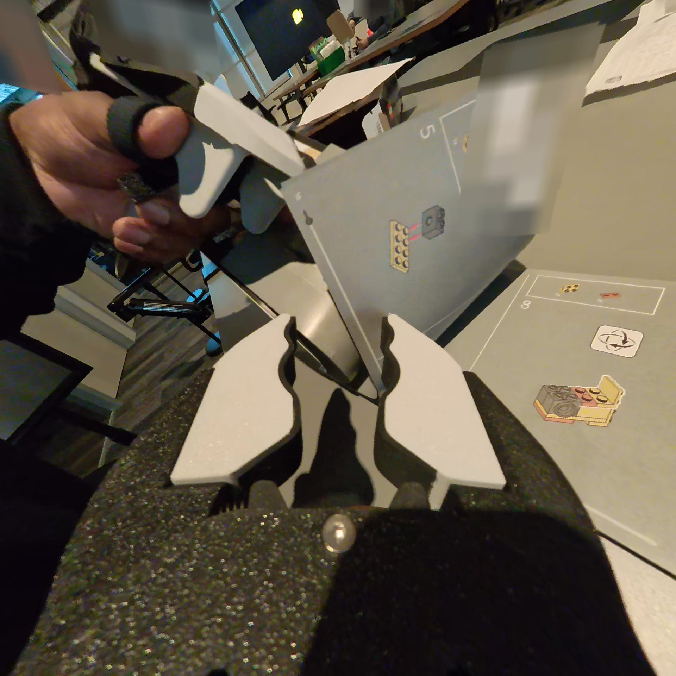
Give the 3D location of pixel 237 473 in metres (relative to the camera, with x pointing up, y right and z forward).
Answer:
(-0.030, -0.022, 0.062)

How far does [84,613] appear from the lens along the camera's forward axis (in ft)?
0.142

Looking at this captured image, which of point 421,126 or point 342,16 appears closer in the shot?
point 421,126

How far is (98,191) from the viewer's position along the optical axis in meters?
0.185

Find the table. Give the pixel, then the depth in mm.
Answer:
(644, 599), 92 mm

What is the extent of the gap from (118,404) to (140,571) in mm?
2818

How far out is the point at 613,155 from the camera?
8.48 inches

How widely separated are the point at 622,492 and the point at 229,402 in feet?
0.487

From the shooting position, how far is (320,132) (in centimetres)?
46.4

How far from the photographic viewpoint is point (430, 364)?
3.75 inches

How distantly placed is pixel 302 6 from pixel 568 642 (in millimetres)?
6617

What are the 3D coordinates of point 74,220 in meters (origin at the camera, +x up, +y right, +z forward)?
(0.084, -0.188, 0.202)

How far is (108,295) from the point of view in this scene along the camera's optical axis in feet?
10.699

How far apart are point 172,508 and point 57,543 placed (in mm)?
287

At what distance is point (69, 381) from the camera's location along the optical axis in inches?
23.94

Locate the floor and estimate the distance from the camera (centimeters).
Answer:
[153, 347], 262.6 centimeters

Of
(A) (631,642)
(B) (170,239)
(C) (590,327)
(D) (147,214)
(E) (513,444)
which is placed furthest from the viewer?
(B) (170,239)

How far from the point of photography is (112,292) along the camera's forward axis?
3.348 meters

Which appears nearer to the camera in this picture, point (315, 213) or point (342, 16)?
point (315, 213)
